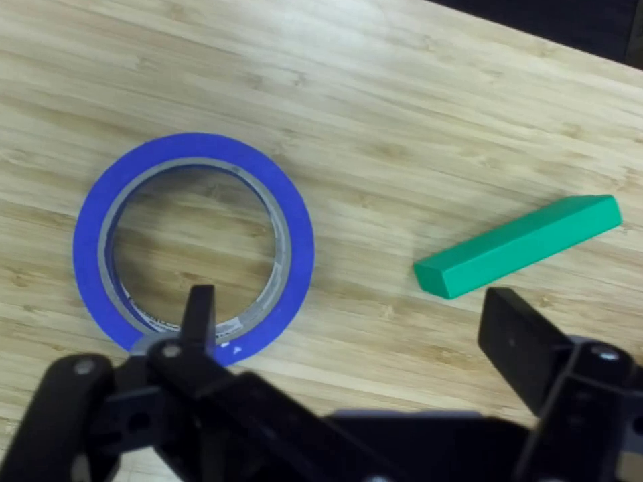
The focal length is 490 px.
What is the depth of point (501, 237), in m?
0.231
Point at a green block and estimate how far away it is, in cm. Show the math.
Pixel: (518, 246)
Edge pixels: (420, 286), (616, 201)
Apparent size = √((616 − 420)² + (286 − 201)²) = 214 px
Real size ≈ 9.5 cm
Depth = focal length × real size / apparent size = 490 × 9.5 / 214 = 21.8 cm
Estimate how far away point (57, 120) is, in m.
0.216
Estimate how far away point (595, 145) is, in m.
0.253
